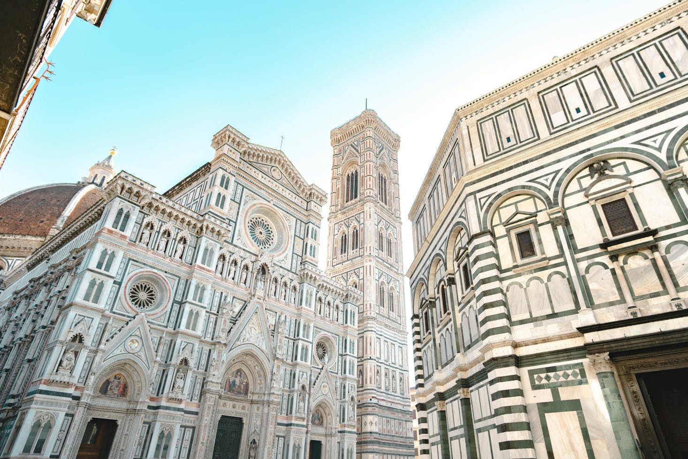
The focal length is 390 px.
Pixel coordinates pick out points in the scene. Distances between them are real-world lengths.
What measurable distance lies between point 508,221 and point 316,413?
73.7ft

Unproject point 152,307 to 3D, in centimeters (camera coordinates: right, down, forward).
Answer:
(-1036, 422, 2134)

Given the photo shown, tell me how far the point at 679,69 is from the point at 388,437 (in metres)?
33.2

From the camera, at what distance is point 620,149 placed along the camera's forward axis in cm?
992

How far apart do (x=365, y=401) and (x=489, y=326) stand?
89.6ft

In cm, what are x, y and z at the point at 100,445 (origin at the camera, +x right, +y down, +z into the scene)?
(-1117, 987, 1806)

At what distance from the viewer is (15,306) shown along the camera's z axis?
2744cm

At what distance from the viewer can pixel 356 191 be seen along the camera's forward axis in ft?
161

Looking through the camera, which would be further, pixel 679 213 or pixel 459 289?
pixel 459 289

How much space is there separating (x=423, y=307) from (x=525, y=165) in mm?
6938

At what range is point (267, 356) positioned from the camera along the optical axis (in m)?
25.4

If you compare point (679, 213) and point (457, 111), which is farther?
point (457, 111)

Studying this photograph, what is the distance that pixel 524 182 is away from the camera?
11.1 meters

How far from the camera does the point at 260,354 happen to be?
82.2 ft

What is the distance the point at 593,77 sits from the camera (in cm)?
1154

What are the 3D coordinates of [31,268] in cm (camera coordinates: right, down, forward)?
(-2587, 318, 3259)

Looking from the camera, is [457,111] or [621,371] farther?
[457,111]

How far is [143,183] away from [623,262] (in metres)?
23.3

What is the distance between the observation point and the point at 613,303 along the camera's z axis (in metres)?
8.62

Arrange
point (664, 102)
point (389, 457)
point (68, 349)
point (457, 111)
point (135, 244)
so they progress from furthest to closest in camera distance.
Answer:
point (389, 457)
point (135, 244)
point (68, 349)
point (457, 111)
point (664, 102)

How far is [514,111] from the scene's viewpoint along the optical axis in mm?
12719

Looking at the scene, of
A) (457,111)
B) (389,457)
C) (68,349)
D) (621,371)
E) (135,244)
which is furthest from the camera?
(389,457)

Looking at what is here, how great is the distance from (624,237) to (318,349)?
24.6 m
